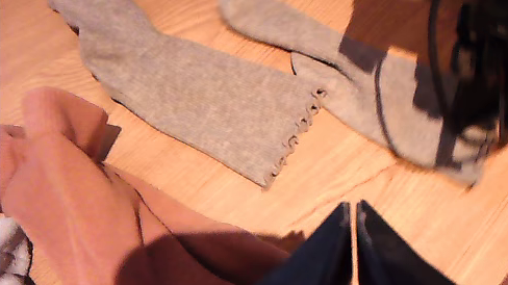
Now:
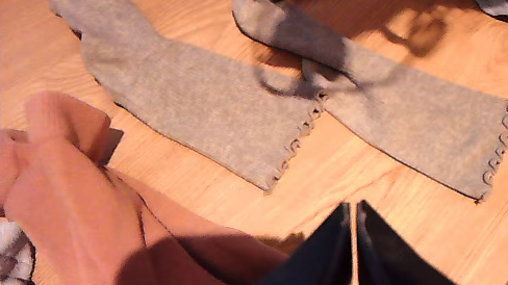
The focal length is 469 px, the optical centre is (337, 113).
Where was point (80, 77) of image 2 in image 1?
[78, 73]
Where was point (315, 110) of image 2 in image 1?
[313, 107]
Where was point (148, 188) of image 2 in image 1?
[145, 184]
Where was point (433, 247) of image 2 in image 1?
[430, 243]
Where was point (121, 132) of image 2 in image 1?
[118, 128]
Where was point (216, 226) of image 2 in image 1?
[213, 222]
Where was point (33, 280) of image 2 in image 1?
[30, 276]
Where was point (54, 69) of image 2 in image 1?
[52, 65]
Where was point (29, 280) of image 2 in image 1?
[26, 276]
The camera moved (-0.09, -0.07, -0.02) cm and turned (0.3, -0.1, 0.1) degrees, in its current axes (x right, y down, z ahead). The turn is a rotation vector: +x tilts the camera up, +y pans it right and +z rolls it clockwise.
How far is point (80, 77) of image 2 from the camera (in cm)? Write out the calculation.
In image 1: (78, 73)
Lens distortion: small
With the camera's turn undone = (78, 73) rotated by (-0.3, 0.1, -0.1) degrees = (79, 76)
Disparity in x = 79 - 80 = -1 px, too small to triangulate
Depth ≈ 34.1 cm
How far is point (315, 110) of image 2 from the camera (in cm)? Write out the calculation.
In image 1: (313, 107)
Lens distortion: small
With the camera's turn undone = (313, 107) rotated by (-0.3, 0.1, -0.1) degrees = (314, 109)
Disparity in x = 314 - 315 = -1 px, too small to triangulate
Depth ≈ 34.4 cm
